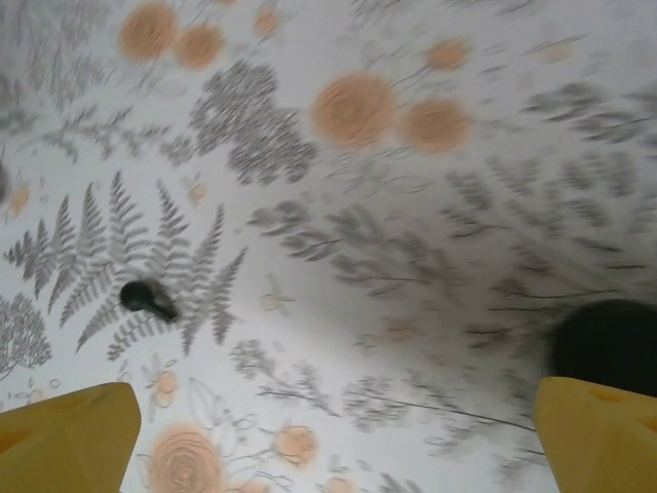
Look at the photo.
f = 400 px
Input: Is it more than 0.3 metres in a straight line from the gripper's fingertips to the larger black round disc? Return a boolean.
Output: False
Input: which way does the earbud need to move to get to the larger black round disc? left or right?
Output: right
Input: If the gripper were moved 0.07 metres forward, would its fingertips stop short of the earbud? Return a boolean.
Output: True
